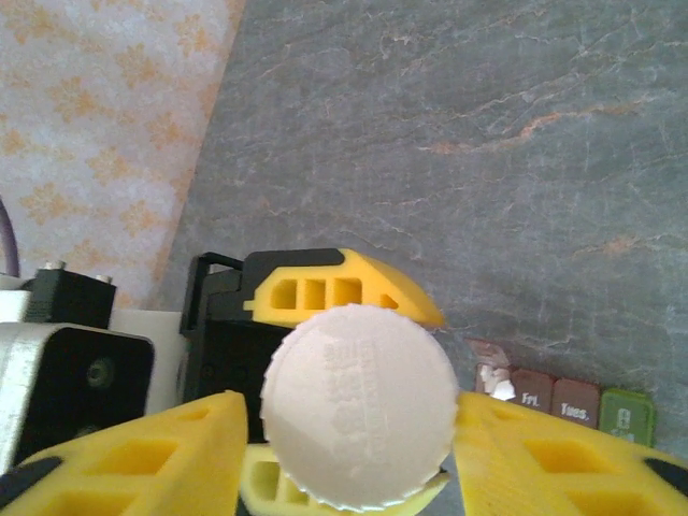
Going by depth from the camera, is the point at (40, 208) the nearer one relative to the point at (453, 115)? Answer yes or no. no
Where along the depth axis is the point at (138, 421), counting from the camera (cm)? around 7.5 centimeters
What's the depth of the point at (75, 66) in this frame (cm)? around 52.2 centimeters
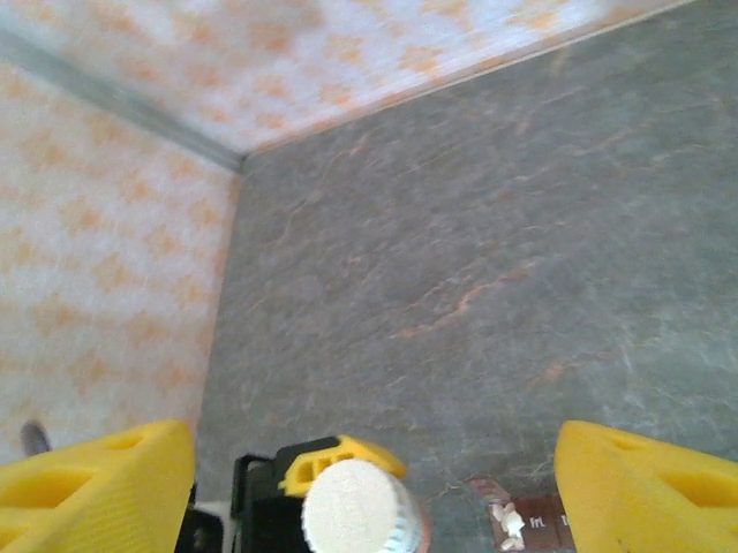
Going by depth from the camera, is the point at (19, 243) the nearer one relative to the point at (474, 195)? Answer yes or no. no
Where along the depth axis is the point at (104, 98), counting from the camera (cm)? around 67.0 centimeters
What's the depth of the point at (507, 520) in this frame (cm)? around 37.4 centimeters
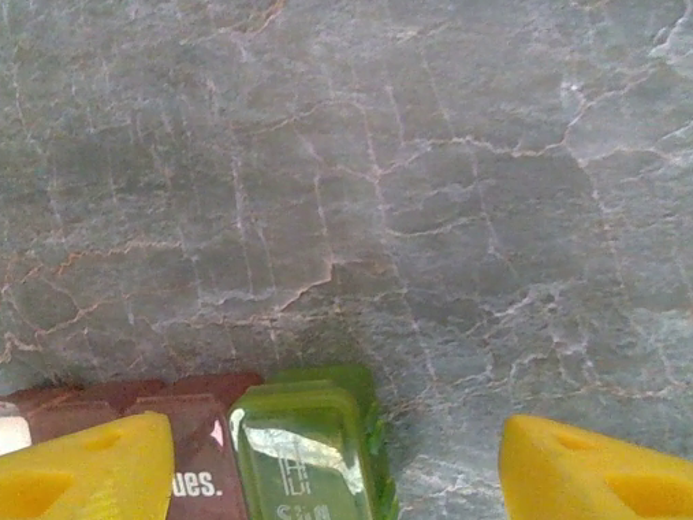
Going by depth from the camera, is the point at (330, 288) the nearer one relative to the point at (629, 472)? Answer yes or no. no
Where along the depth axis is the point at (141, 208), counting from the camera (cm)? around 14.0 centimeters
What's the depth of the point at (543, 133) in this frame (cm)? around 11.1 centimeters
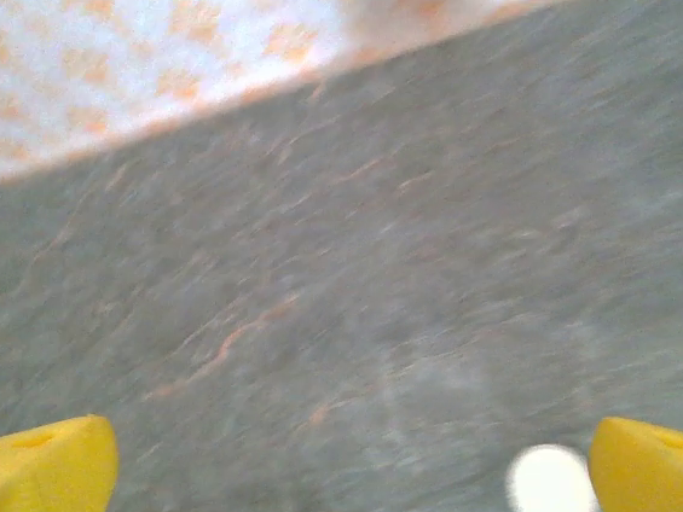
Going by depth from the camera, is the point at (682, 266) the nearer one relative to the point at (227, 348)? Answer yes or no. yes
Where along the depth axis is the point at (376, 493), counting from the camera (cm)? around 33.9 centimeters
What's the depth of the point at (563, 17) in this frame (cm)? around 41.9 centimeters
